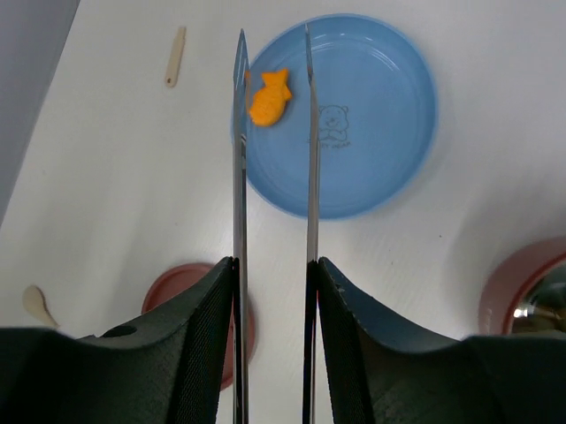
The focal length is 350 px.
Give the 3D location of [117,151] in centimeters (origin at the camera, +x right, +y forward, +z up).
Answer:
(-20.9, 43.5, 8.0)

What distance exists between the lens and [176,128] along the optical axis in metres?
0.41

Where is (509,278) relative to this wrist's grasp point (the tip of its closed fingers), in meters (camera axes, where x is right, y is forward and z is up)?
(0.171, 0.103, -0.027)

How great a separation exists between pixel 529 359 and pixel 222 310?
0.09 metres

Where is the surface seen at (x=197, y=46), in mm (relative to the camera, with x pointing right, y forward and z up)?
(-100, 403, 198)

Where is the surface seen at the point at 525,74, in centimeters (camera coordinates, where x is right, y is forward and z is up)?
(21.4, 30.2, 12.4)

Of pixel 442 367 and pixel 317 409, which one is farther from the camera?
pixel 317 409

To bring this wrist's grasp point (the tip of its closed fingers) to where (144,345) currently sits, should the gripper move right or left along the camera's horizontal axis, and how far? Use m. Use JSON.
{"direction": "left", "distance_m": 0.019}

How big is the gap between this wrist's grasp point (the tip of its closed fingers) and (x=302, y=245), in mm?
213

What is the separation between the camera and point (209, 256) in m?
0.39

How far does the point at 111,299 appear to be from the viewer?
0.43 meters

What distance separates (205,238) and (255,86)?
0.17 meters

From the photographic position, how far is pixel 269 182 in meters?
0.37

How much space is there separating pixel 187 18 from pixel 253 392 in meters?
0.44

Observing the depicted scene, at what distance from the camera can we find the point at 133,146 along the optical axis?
42.7cm

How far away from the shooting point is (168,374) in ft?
0.19

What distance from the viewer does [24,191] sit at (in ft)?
1.58

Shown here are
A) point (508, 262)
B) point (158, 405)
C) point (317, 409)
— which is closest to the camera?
point (158, 405)

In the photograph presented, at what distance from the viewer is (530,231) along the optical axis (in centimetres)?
29.9

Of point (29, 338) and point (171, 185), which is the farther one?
point (171, 185)

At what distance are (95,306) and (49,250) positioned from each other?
0.344 feet

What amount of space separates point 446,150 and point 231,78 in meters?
0.24

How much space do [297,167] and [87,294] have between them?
320mm

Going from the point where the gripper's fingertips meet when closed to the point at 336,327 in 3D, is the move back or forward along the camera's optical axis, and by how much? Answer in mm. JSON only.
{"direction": "back", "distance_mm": 55}

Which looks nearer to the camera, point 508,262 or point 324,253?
point 508,262

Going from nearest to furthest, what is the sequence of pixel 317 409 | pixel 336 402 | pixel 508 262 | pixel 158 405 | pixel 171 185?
pixel 158 405 → pixel 336 402 → pixel 508 262 → pixel 317 409 → pixel 171 185

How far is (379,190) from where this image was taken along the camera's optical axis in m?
0.33
